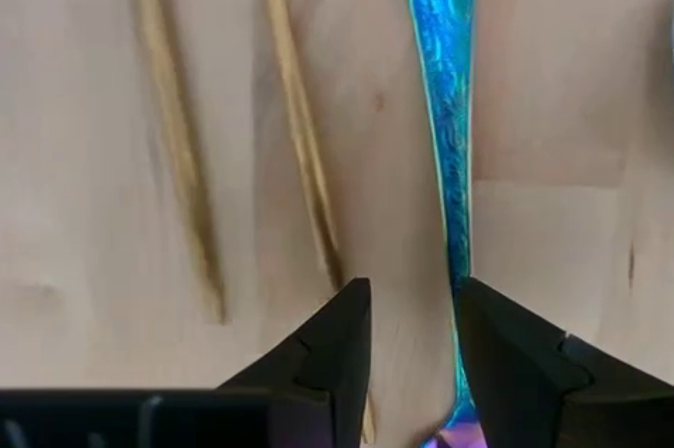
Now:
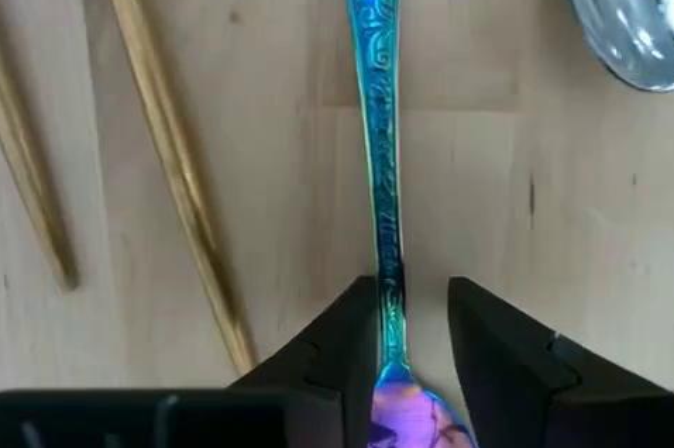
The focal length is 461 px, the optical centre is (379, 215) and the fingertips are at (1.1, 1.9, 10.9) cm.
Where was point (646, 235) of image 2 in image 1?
out of view
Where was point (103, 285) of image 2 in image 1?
[245, 318]
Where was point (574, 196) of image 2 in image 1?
[672, 265]
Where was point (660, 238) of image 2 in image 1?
out of view
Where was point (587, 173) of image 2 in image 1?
out of view
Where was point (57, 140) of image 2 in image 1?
[217, 187]
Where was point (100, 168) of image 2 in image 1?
[253, 217]
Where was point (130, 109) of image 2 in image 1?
[287, 169]
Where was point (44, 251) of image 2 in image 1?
[198, 279]
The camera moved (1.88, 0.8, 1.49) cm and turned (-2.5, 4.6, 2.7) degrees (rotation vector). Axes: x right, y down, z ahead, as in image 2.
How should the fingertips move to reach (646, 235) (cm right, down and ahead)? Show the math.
Match in image 1: out of view, so can't triangulate
Depth by eye ≈ 10.3 cm
Right of the camera = (x − centre x) × depth ÷ focal length = (646 − 379) × 10.3 ÷ 461 = 6.0 cm
Down from the camera = (y − centre y) × depth ÷ focal length = (235 − 215) × 10.3 ÷ 461 = 0.4 cm
Offset = (right, down, depth) − fingertips = (6.0, 0.4, 10.3) − (1.1, 1.9, 10.9) = (4.9, -1.5, -0.6) cm
Would closing now pinch that exact spot? maybe
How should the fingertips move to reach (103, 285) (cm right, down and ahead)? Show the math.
Match in image 1: (245, 318)
Lens distortion: small
Without the rotation = (245, 318) rotated by (2.5, -4.6, -2.7) degrees = (210, 307)
Disparity in x = 210 − 103 = 107 px
Pixels from centre = 210 − 379 = -169 px
Depth = (focal length × move right − pixels from centre × move ahead) ÷ disparity = (461 × 1.88 − (-169) × 1.49) ÷ 107 = (866.68 − (-251.81)) ÷ 107 = 1118.49 ÷ 107 = 10.5 cm
Right of the camera = (x − centre x) × depth ÷ focal length = (103 − 379) × 10.5 ÷ 461 = -6.3 cm
Down from the camera = (y − centre y) × depth ÷ focal length = (285 − 215) × 10.5 ÷ 461 = 1.6 cm
Offset = (right, down, depth) − fingertips = (-6.3, 1.6, 10.5) − (1.1, 1.9, 10.9) = (-7.4, -0.3, -0.4) cm
Would closing now pinch that exact spot? no
